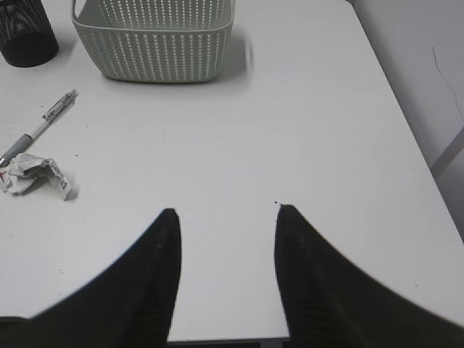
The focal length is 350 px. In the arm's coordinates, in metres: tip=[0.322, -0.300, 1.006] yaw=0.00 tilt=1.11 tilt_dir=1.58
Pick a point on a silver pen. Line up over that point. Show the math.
Silver pen: pixel (23, 143)
Going straight down, the gripper lands: below the image
Gap right in the image ≈ -0.240 m
Gap up in the image ≈ 0.229 m
Image right, in the arm's axes = (cos(yaw), sin(yaw)) = (cos(0.00), sin(0.00)) = (1.000, 0.000)
Image up, in the arm's axes = (-sin(yaw), cos(yaw)) = (0.000, 1.000)
Move = gap right * image right + gap up * image up = -0.240 * (1.000, 0.000) + 0.229 * (0.000, 1.000) = (-0.240, 0.229) m
Target = tip + move = (0.322, -0.300) + (-0.240, 0.229) = (0.082, -0.071) m
Length of the move = sqrt((-0.240)^2 + 0.229^2) = 0.332 m
Lined up already (within 0.02 m)? 0.332 >= 0.02, so no
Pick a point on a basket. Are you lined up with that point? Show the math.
Basket: pixel (171, 41)
Going straight down, the gripper lands: below the image
Gap right in the image ≈ -0.068 m
Gap up in the image ≈ 0.331 m
Image right, in the arm's axes = (cos(yaw), sin(yaw)) = (cos(0.00), sin(0.00)) = (1.000, 0.000)
Image up, in the arm's axes = (-sin(yaw), cos(yaw)) = (0.000, 1.000)
Move = gap right * image right + gap up * image up = -0.068 * (1.000, 0.000) + 0.331 * (0.000, 1.000) = (-0.068, 0.331) m
Target = tip + move = (0.322, -0.300) + (-0.068, 0.331) = (0.254, 0.031) m
Length of the move = sqrt((-0.068)^2 + 0.331^2) = 0.338 m
Lined up (within 0.02 m)? 0.338 >= 0.02, so no
